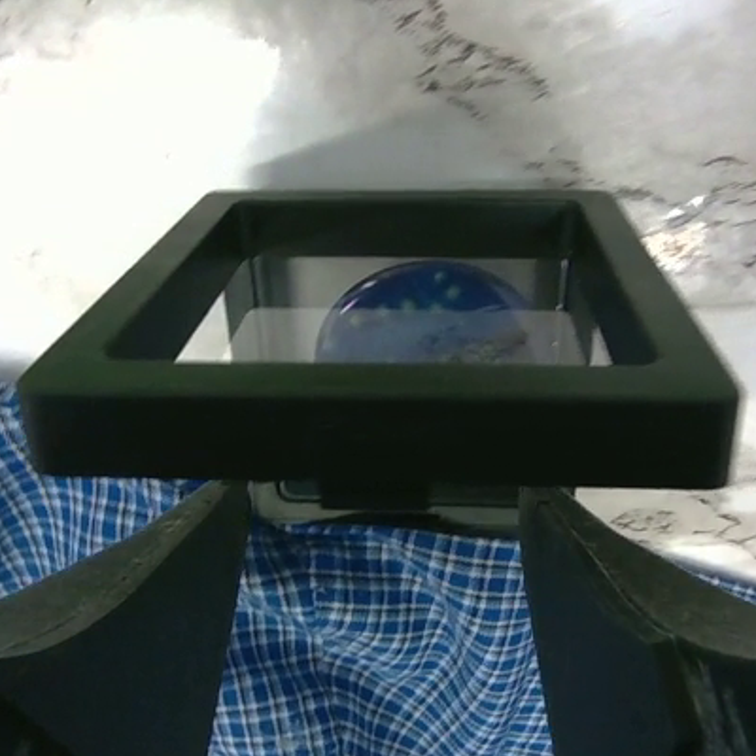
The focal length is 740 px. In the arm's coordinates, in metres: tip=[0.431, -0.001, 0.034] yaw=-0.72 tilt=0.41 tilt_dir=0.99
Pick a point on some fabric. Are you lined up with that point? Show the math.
Fabric: at (380, 711)
Where the gripper would land: (386, 447)
Offset right in the image ≈ -0.002 m
Offset up in the image ≈ -0.078 m
Image right, in the arm's axes = (cos(yaw), sin(yaw)) = (cos(-0.72), sin(-0.72)) = (0.752, -0.659)
Image up, in the arm's axes = (-sin(yaw), cos(yaw)) = (0.659, 0.752)
Move = offset right × image right + offset up × image up = -0.002 × (0.752, -0.659) + (-0.078) × (0.659, 0.752) = (-0.053, -0.057) m
Goal = tip + move = (0.431, -0.001) + (-0.053, -0.057) = (0.378, -0.058) m
Distance to move = √((-0.053)² + (-0.057)²) = 0.078 m
Lined up (within 0.02 m)? 0.078 ≥ 0.02, so no
